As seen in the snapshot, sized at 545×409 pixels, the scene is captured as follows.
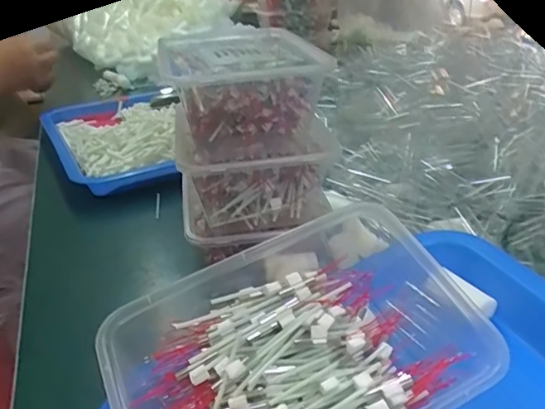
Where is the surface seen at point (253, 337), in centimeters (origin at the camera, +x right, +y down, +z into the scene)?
(-1.0, 6.8, 25.1)

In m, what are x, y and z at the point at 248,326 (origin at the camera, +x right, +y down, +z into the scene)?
(-0.012, 0.063, 0.253)

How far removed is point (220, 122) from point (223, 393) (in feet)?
0.68

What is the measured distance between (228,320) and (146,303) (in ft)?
0.14

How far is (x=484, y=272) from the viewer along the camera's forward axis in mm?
312

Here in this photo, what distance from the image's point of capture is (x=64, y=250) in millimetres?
495

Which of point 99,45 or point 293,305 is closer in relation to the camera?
point 293,305

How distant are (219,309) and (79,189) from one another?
1.127 feet

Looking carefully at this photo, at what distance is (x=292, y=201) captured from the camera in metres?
0.38

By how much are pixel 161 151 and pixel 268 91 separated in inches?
11.86

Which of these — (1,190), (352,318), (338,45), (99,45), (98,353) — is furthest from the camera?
(99,45)

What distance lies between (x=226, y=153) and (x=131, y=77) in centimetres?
80.5

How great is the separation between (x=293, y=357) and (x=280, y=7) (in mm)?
1054

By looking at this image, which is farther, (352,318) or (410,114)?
(410,114)

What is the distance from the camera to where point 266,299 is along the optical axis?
26.3 cm

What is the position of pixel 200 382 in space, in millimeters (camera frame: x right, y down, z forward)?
(-35, 86, 238)

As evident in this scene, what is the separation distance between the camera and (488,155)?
512 mm

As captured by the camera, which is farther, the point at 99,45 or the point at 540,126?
the point at 99,45

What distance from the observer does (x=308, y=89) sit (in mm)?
378

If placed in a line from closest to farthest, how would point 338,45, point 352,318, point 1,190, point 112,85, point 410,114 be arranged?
point 352,318 < point 410,114 < point 1,190 < point 112,85 < point 338,45

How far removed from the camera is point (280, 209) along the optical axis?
0.38 m

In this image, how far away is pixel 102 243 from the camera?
0.51 meters

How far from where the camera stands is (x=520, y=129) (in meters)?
0.51
